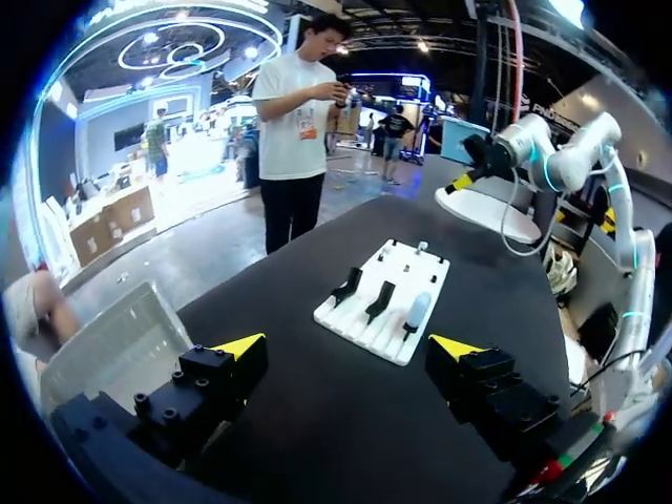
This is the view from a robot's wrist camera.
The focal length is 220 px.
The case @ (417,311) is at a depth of 0.278m.
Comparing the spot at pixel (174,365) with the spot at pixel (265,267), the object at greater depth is the spot at pixel (265,267).
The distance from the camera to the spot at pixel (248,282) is 0.368m.
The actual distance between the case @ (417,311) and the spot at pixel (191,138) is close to 5.165m.
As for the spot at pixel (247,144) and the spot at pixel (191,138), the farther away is the spot at pixel (191,138).
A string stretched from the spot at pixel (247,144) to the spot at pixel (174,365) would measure 3.320m.
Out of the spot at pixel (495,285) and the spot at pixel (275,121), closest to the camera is the spot at pixel (495,285).
